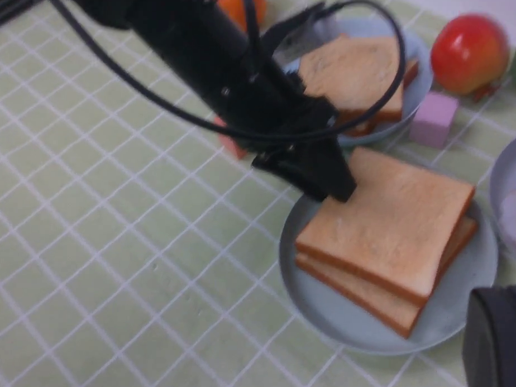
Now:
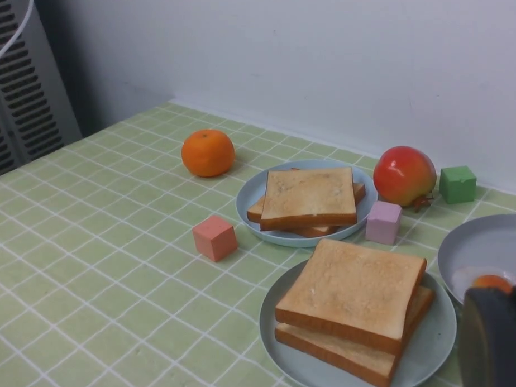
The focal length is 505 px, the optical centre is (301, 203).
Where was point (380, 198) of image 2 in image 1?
[434, 85]
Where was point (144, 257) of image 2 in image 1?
[162, 147]
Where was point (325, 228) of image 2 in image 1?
[363, 127]
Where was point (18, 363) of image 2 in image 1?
[38, 268]
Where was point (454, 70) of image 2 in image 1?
out of view
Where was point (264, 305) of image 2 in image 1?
[287, 222]
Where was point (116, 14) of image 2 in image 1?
out of view
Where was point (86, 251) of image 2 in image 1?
[101, 134]
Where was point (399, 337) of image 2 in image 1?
[427, 292]
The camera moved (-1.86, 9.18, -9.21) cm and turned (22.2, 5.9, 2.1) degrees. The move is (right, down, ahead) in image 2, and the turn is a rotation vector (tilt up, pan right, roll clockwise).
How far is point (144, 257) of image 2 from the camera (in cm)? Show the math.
Same point in image 1: (162, 147)
Lens distortion: small
Corrected for the turn = (162, 147) rotated by (-22.2, -5.9, -2.1) degrees = (99, 355)
Parallax in y = 355 − 257 = 98 px
Pixels from centre = 355 − 203 = 152 px
Depth = (focal length × move down − pixels from centre × move ahead) ÷ parallax = (505 × 9.18 − 152 × (-9.21)) ÷ 98 = (4635.9 − (-1399.92)) ÷ 98 = 6035.82 ÷ 98 = 61.6 cm
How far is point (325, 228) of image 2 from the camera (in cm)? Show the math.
Same point in image 1: (363, 127)
Lens distortion: small
Corrected for the turn = (363, 127) rotated by (-22.2, -5.9, -2.1) degrees = (311, 324)
Parallax in y = 324 − 228 = 96 px
Pixels from centre = 324 − 203 = 121 px
Depth = (focal length × move down − pixels from centre × move ahead) ÷ parallax = (505 × 9.18 − 121 × (-9.21)) ÷ 96 = (4635.9 − (-1114.41)) ÷ 96 = 5750.31 ÷ 96 = 59.9 cm
